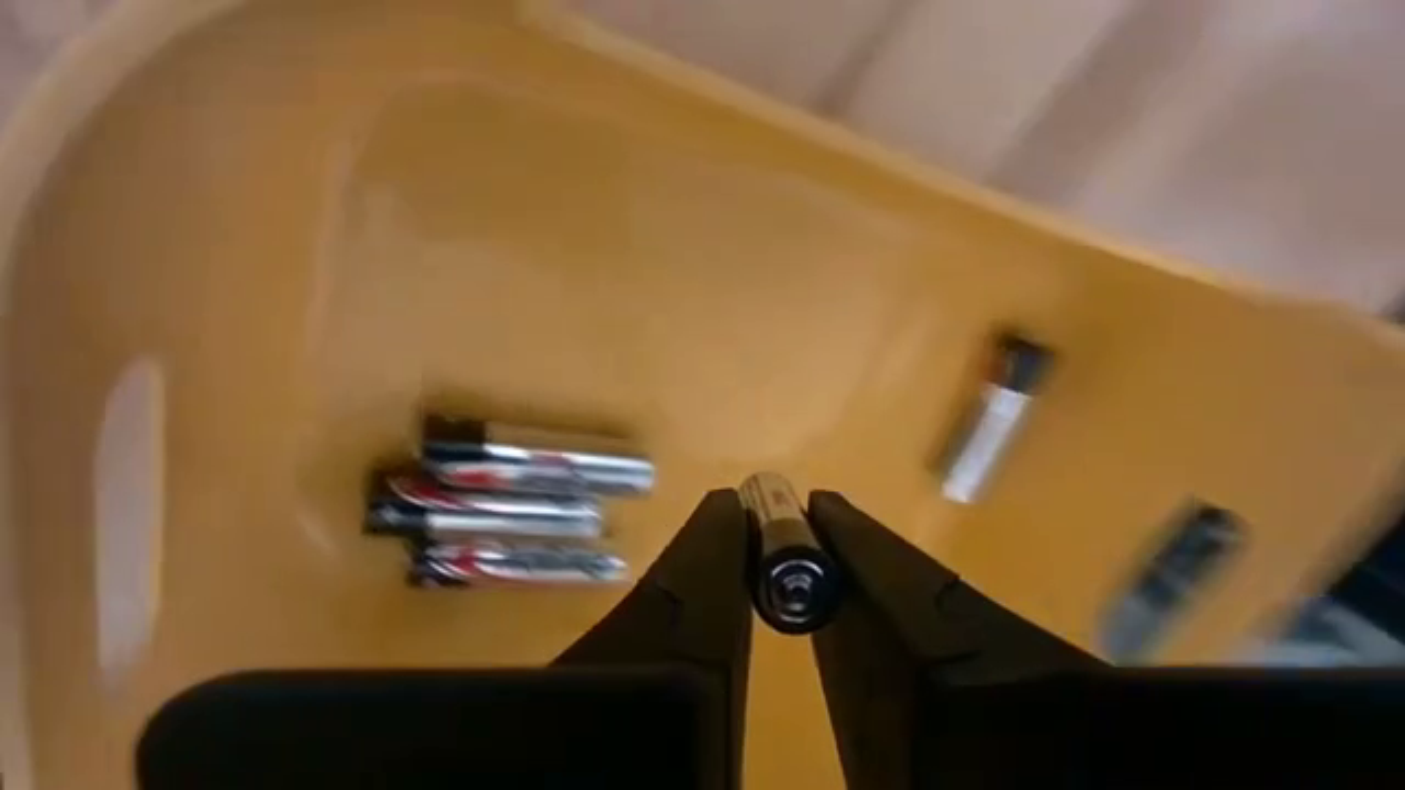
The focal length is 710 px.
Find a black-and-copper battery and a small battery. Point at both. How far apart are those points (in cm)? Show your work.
Black-and-copper battery: pixel (418, 508), depth ≈ 14.5 cm
Small battery: pixel (479, 560), depth ≈ 15.6 cm
Offset across the image ≈ 1.6 cm
Depth offset = 15.6 − 14.5 = 1.1 cm
Straight-line distance = √(offset across the image² + depth offset²) = √(1.6² + 1.1²) = 1.9 cm
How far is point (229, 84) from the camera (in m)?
0.105
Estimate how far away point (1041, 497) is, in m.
0.190
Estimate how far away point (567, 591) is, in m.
0.175
